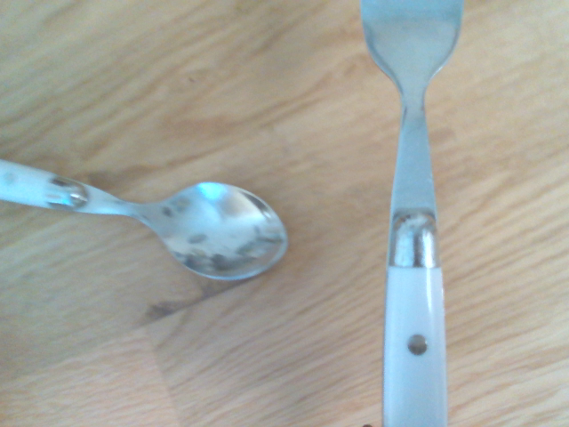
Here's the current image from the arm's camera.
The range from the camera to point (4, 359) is 8.3 inches.
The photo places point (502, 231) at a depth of 7.3 inches.
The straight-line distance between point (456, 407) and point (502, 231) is 2.4 inches.
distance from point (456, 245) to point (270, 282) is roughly 2.6 inches
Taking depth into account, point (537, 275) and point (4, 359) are 7.8 inches apart.
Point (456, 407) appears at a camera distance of 7.3 inches.
